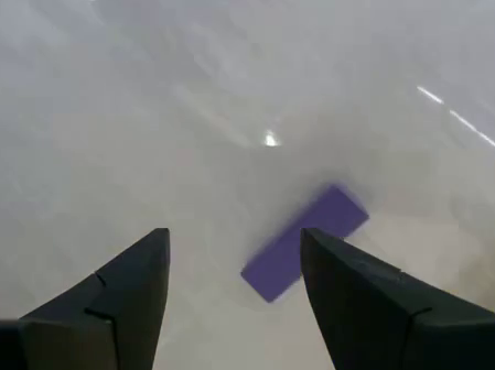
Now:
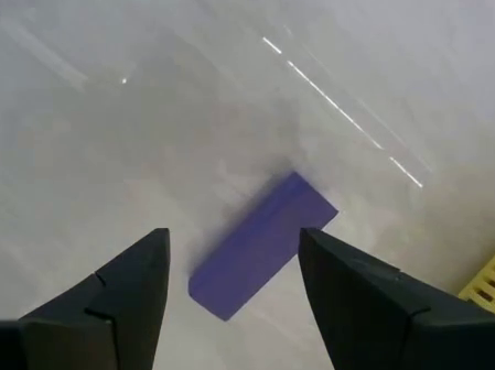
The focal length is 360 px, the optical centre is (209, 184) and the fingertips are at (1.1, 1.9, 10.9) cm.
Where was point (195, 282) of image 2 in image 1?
[249, 267]
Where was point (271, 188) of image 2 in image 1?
[317, 197]
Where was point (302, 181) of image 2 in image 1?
[338, 191]
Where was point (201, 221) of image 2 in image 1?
[258, 217]
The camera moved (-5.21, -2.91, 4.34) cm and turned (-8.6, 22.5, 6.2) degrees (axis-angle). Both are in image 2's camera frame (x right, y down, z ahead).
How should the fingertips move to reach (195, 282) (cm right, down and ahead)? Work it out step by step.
Same point in image 1: (249, 267)
Lens distortion: small
With the camera's turn undone = (249, 267) rotated by (8.6, -22.5, -6.2) degrees = (111, 216)
Shift in x = 111 - 195 = -84 px
Pixels from centre = 111 - 209 = -98 px
Depth = (focal length * move right - pixels from centre * move ahead) / shift = (360 * (-5.21) - (-98) * 4.34) / (-84) = (-1875.6 - (-425.32)) / (-84) = -1450.28 / (-84) = 17.3 cm
Right of the camera = (x - centre x) * depth / focal length = (195 - 209) * 17.3 / 360 = -0.7 cm
Down from the camera = (y - centre y) * depth / focal length = (282 - 184) * 17.3 / 360 = 4.7 cm
Offset = (right, down, depth) - fingertips = (-0.7, 4.7, 17.3) - (1.1, 1.9, 10.9) = (-1.8, 2.8, 6.4) cm
Between the fingers? no
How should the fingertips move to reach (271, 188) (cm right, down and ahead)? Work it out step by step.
Same point in image 1: (317, 197)
Lens distortion: small
With the camera's turn undone = (317, 197) rotated by (8.6, -22.5, -6.2) degrees = (170, 139)
Shift in x = 170 - 271 = -101 px
Pixels from centre = 170 - 209 = -39 px
Depth = (focal length * move right - pixels from centre * move ahead) / shift = (360 * (-5.21) - (-39) * 4.34) / (-101) = (-1875.6 - (-169.26)) / (-101) = -1706.34 / (-101) = 16.9 cm
Right of the camera = (x - centre x) * depth / focal length = (271 - 209) * 16.9 / 360 = 2.9 cm
Down from the camera = (y - centre y) * depth / focal length = (188 - 184) * 16.9 / 360 = 0.2 cm
Offset = (right, down, depth) - fingertips = (2.9, 0.2, 16.9) - (1.1, 1.9, 10.9) = (1.8, -1.7, 6.0) cm
Between the fingers? no
